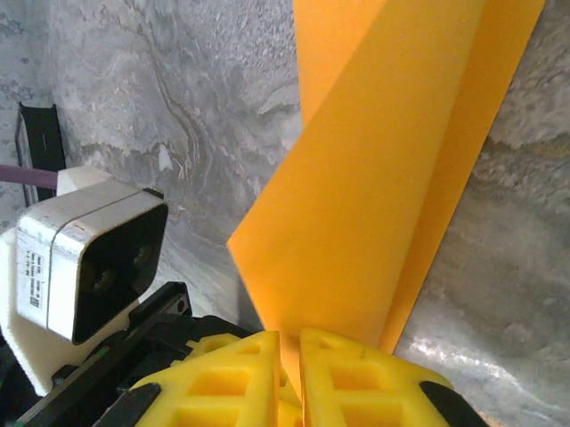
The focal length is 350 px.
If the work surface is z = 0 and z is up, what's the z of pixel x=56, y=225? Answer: Its height is 8.1 cm.
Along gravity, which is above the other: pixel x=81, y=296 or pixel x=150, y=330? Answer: Pixel x=81, y=296 is higher.
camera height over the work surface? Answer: The camera is at 9.4 cm.
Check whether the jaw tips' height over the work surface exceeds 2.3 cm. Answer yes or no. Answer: yes
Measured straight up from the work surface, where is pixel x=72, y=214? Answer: It's 7.6 cm up.
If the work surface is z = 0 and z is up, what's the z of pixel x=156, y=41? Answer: It's 0.0 cm up.
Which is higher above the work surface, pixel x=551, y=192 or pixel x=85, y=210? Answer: Pixel x=85, y=210 is higher.
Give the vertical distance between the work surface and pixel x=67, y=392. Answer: It's 8.2 cm up.
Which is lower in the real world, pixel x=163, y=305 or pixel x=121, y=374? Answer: Pixel x=163, y=305 is lower.
